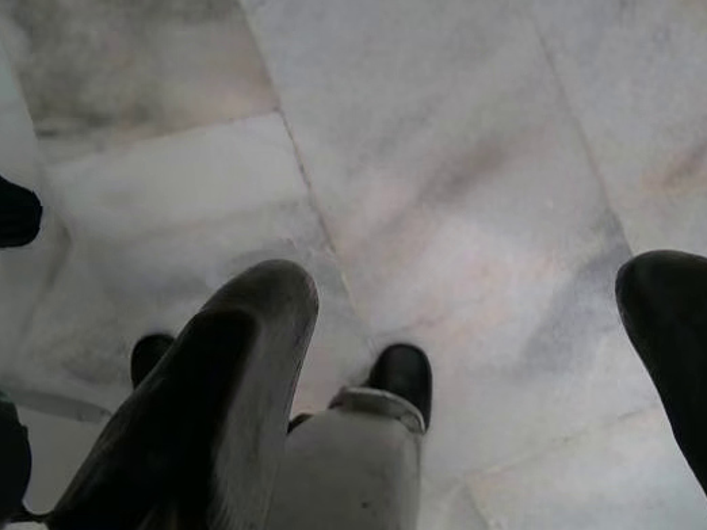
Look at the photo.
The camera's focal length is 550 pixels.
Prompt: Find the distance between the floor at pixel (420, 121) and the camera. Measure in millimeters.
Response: about 642mm

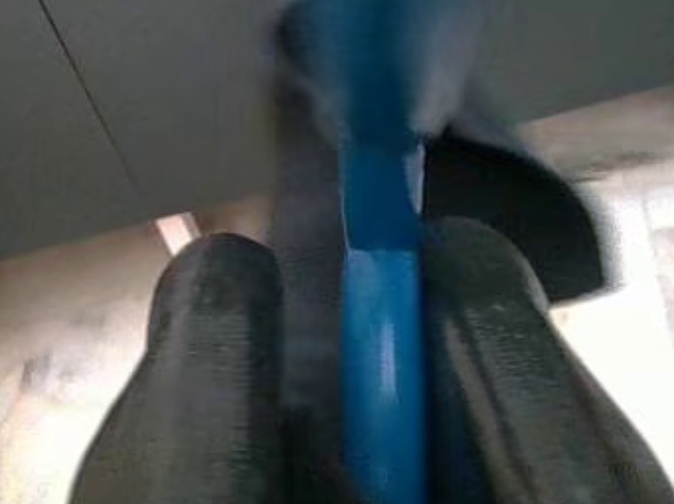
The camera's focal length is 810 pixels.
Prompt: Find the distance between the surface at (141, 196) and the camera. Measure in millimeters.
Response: about 884mm

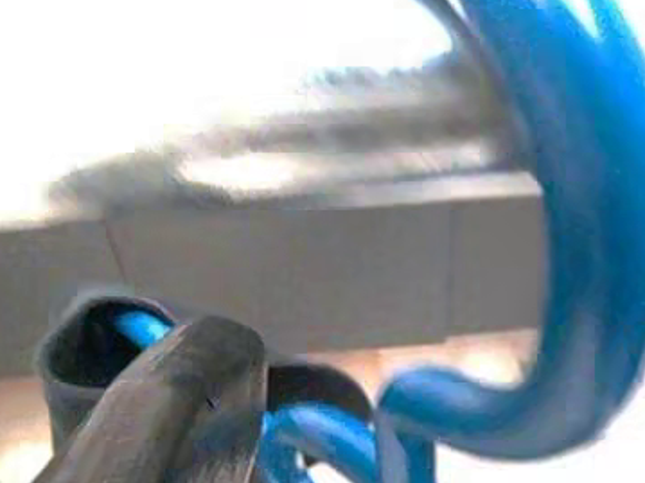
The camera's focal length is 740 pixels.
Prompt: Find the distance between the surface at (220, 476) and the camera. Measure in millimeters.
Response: about 79mm

